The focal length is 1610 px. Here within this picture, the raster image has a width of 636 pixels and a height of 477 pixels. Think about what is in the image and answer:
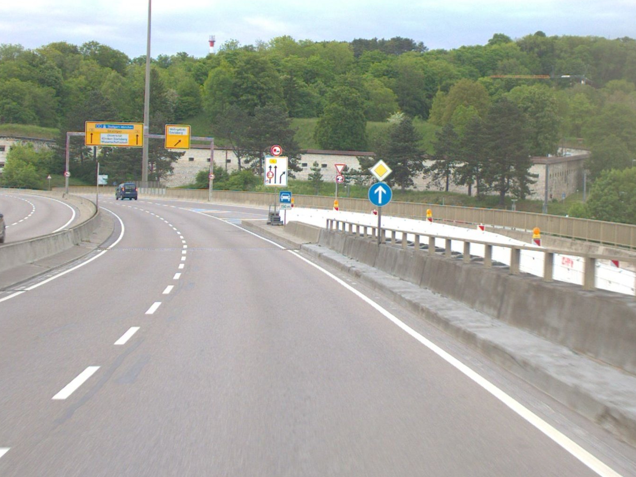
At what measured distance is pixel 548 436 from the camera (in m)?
11.4

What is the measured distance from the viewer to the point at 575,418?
12.5 m

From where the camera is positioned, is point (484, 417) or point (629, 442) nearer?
point (629, 442)

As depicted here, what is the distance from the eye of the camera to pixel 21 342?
63.2 feet

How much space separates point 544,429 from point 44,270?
2669cm

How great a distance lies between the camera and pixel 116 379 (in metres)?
15.1

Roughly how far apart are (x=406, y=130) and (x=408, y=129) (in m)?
0.06

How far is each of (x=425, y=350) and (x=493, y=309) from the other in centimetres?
478

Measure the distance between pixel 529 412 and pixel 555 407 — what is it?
529 mm

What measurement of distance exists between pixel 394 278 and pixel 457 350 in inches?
571

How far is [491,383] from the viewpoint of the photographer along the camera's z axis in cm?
1495

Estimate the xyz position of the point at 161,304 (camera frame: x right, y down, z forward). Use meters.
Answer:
(-2.58, 1.09, 26.55)

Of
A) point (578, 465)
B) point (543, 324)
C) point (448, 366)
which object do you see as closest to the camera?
point (578, 465)

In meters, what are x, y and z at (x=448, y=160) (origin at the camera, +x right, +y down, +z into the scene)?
(3.24, -1.92, 39.91)

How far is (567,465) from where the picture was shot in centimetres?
998

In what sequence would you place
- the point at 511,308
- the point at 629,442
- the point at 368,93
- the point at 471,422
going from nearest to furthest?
the point at 629,442
the point at 471,422
the point at 511,308
the point at 368,93

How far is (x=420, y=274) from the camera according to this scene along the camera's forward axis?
33168mm

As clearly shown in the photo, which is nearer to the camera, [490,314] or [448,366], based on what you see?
[448,366]

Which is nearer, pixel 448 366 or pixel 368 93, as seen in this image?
pixel 448 366

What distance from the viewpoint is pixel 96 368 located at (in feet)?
52.9

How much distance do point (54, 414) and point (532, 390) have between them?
14.6 ft

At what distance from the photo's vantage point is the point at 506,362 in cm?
1712

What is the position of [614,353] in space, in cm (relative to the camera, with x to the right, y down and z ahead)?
(279, 107, 1518)
